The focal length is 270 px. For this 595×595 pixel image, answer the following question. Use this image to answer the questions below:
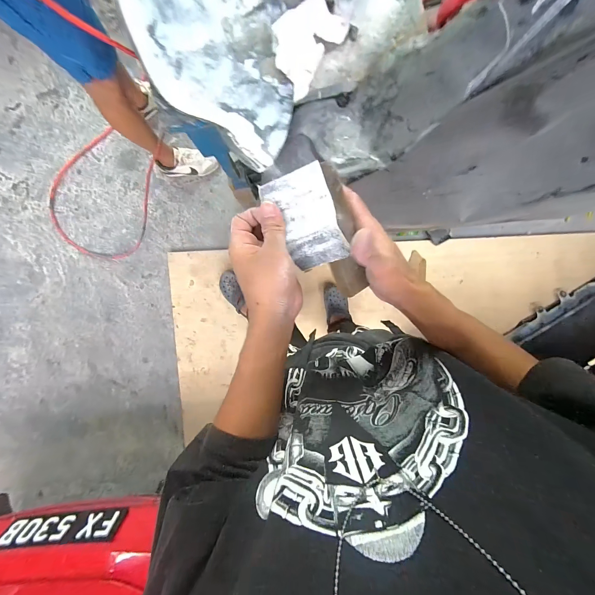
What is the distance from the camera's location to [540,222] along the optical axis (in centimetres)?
127.4

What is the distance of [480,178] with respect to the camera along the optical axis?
76.7 centimetres

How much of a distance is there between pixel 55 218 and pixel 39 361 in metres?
0.705

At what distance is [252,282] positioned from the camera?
0.913 feet

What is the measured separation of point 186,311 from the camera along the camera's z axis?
4.346 ft

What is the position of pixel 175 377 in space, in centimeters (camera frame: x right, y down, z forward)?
(-62.5, 40.9, 139.8)

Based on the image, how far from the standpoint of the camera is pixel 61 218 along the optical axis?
4.250 ft

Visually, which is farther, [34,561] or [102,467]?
[102,467]

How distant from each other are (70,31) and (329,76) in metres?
0.608

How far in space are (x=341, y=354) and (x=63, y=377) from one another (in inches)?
60.04

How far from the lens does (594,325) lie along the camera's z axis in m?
1.344

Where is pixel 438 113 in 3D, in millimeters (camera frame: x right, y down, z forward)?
(254, -332, 493)

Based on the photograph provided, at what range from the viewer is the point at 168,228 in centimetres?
132.5

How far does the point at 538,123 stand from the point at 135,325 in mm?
1607

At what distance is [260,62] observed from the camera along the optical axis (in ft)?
1.941

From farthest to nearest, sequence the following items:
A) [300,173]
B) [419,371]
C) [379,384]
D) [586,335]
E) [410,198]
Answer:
[586,335] → [410,198] → [379,384] → [419,371] → [300,173]

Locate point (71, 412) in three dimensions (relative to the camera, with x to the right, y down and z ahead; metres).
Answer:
(-1.126, 0.572, 1.364)

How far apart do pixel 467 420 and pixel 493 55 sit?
0.527 meters

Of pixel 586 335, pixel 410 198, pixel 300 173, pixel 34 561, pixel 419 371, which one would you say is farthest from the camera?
pixel 586 335

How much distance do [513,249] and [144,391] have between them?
1.959 metres

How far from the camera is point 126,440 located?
141.3cm

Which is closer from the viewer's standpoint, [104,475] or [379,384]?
[379,384]
